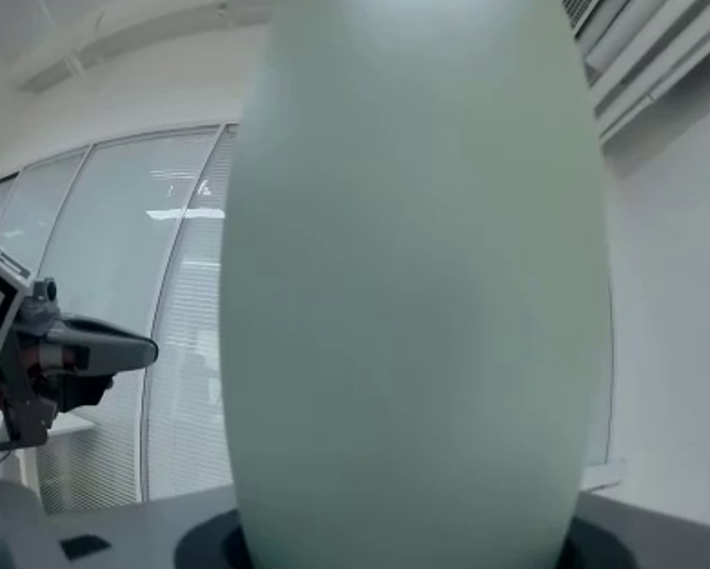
Q1. Find the distance between the spot at (620, 373) and the camera. A rough figure will do.
A1. Around 42 inches.

Q2. From the camera, how far is the spot at (173, 195)? A rough figure will do.
A2. About 51 inches.

Q3. Estimate depth: the spot at (616, 182). A rough figure will do.
A3. It's roughly 63 inches from the lens.

Q4. Between the spot at (616, 182) and the spot at (620, 373), how far is it? A rough figure will do.
A4. Around 62 inches, point to point.

Q5. Where along the depth axis is the spot at (180, 171), counting from the camera? A rough figure will do.
A5. It's about 53 inches away.

Q6. Work out how far the spot at (660, 324) is from the camera's viewpoint. A rough figure will do.
A6. Estimated at 39 inches.

